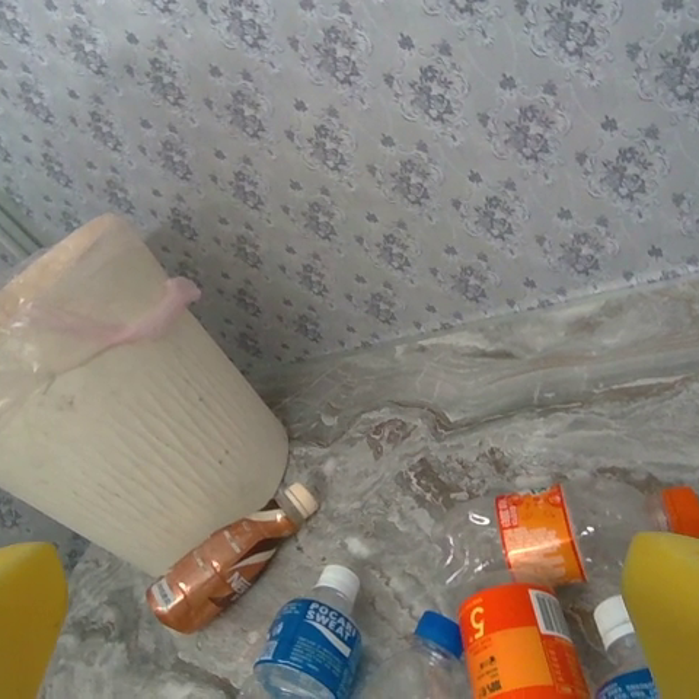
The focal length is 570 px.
The brown bottle width? 2.2 in
I'd like the real length of the brown bottle, please. 6.5 in
i need the depth for the bin 18.1 in
